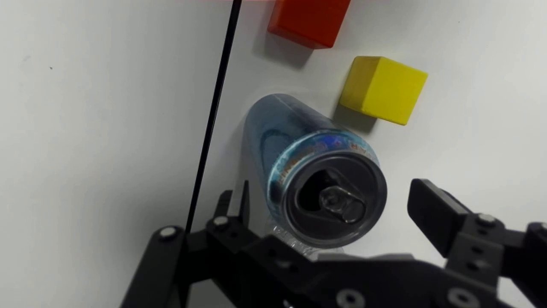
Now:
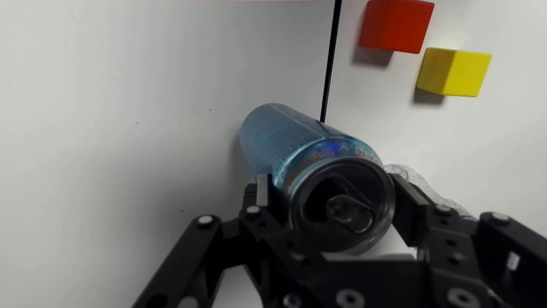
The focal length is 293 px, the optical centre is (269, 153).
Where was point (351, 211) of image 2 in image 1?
moved
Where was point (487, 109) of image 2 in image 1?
[426, 153]
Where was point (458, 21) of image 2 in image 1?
[397, 32]
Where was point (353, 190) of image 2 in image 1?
moved
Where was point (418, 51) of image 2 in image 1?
[331, 44]
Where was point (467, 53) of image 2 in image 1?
[396, 64]
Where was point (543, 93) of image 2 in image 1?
[493, 148]
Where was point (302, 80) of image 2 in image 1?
[187, 59]
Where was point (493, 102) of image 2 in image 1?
[434, 146]
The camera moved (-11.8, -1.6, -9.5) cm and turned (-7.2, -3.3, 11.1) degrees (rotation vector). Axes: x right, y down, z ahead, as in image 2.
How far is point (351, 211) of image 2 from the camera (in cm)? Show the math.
In image 1: it moved, so can't triangulate
Depth ≈ 14.4 cm
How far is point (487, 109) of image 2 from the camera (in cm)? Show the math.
In image 1: (426, 153)
Lens distortion: small
With the camera's turn undone = (426, 153) rotated by (7.2, 3.3, -11.1) degrees = (444, 82)
Shift in x = 444 - 487 = -43 px
Pixels from centre = 444 - 269 = 175 px
Depth = (focal length × move right - pixels from centre × move ahead) / shift = (293 × (-11.8) - 175 × (-9.5)) / (-43) = (-3457.4 - (-1662.5)) / (-43) = -1794.9 / (-43) = 41.7 cm
